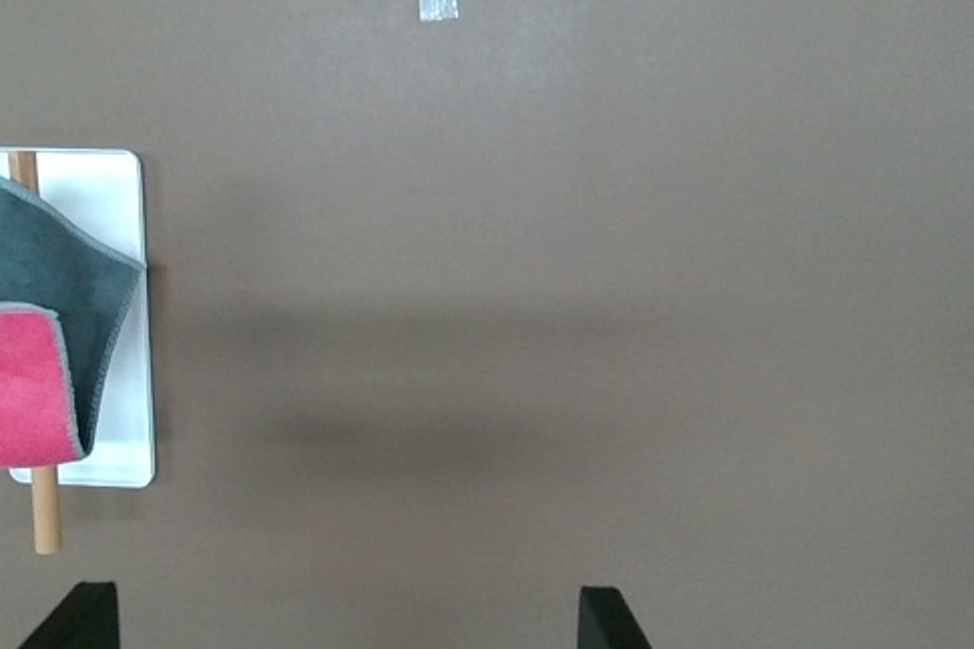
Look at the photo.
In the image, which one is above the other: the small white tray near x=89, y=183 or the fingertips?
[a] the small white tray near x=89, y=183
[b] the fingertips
[a]
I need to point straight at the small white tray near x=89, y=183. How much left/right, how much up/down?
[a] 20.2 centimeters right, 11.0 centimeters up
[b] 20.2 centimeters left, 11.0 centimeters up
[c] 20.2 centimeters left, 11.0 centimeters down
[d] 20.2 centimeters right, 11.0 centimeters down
[b]
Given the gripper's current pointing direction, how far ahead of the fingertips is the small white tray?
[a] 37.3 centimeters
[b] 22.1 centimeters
[a]
